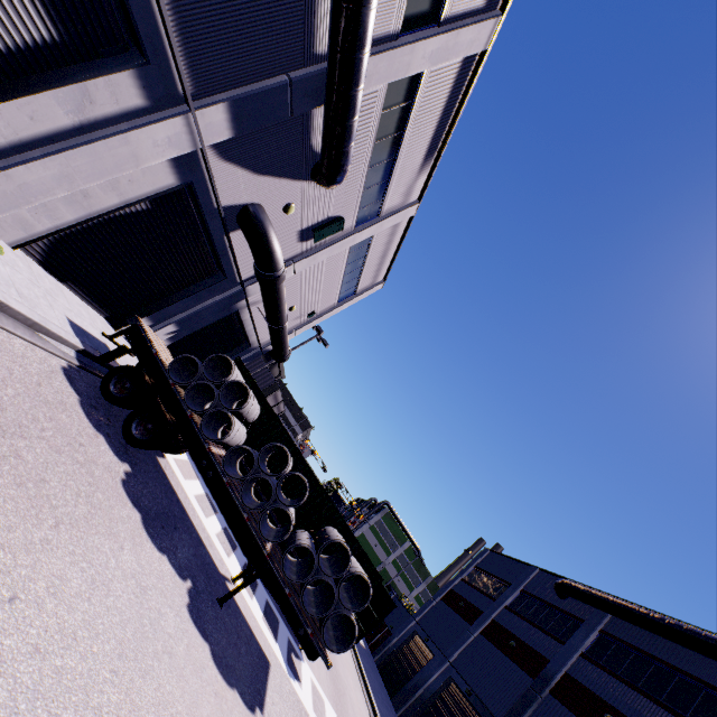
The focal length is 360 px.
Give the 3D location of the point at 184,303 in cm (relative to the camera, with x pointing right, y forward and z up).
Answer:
(-689, 1418, 219)

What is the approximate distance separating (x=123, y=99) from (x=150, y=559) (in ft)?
29.6

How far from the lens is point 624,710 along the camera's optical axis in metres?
16.6

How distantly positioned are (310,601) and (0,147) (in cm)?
1179

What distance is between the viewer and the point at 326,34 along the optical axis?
8492 mm

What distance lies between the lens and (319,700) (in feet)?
37.3

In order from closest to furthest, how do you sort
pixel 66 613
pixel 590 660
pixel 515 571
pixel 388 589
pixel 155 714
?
pixel 66 613, pixel 155 714, pixel 590 660, pixel 515 571, pixel 388 589

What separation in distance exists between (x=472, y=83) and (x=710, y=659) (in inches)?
1017

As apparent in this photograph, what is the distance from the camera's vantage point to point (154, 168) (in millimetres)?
8781

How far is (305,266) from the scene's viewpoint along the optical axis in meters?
17.0

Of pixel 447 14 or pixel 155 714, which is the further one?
pixel 447 14

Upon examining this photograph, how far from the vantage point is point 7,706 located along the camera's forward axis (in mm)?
3070

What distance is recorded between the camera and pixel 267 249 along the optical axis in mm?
12273

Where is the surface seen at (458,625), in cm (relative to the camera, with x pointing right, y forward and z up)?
(821, 2936, -2188)

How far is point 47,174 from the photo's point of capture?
7.32 meters

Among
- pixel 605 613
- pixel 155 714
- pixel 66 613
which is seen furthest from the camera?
pixel 605 613

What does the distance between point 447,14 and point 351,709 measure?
80.4ft

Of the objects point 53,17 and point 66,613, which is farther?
point 53,17

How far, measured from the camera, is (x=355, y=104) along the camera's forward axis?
30.4ft

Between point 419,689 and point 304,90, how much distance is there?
3497 centimetres

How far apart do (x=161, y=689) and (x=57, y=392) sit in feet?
18.0

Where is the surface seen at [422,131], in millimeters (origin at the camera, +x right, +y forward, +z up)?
(2502, 13922, 8810)

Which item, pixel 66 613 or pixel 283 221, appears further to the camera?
pixel 283 221
